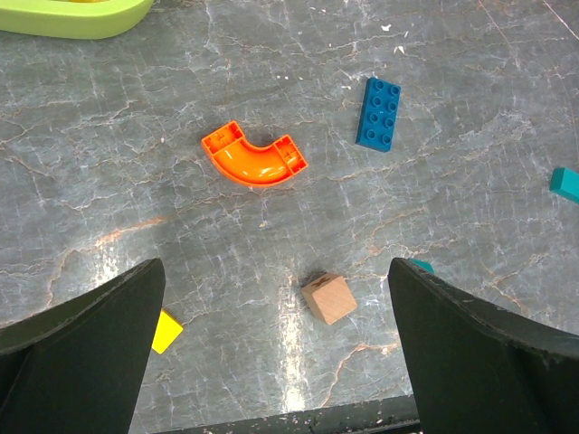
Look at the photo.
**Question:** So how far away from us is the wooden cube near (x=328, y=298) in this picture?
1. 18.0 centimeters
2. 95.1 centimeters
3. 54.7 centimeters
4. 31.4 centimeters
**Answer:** 4

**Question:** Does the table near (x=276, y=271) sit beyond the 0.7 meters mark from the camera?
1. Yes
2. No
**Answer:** 2

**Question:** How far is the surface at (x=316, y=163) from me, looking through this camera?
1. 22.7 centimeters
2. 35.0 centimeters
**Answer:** 2

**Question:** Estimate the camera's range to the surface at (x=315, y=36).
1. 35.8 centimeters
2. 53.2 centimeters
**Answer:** 1

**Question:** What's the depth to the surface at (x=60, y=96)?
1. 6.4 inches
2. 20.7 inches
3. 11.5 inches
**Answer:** 3

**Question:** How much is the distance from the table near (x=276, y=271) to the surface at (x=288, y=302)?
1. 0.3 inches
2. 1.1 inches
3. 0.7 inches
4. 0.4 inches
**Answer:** 2

